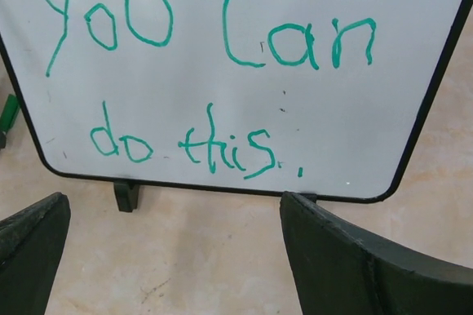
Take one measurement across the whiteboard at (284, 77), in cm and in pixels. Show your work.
Real size ≈ 29.7 cm
Edge pixels: (11, 77), (440, 77)
Size in the image = 440 − 11 = 429 px
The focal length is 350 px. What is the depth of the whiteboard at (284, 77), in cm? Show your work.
Distance = focal length × real size / size in the image = 350 × 29.7 / 429 = 24.2 cm
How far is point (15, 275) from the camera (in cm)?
9.7
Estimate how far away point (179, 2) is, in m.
0.216
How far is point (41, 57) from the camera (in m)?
0.257
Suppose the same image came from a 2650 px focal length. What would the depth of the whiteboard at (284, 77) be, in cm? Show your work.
Distance = focal length × real size / size in the image = 2650 × 29.7 / 429 = 183.5 cm
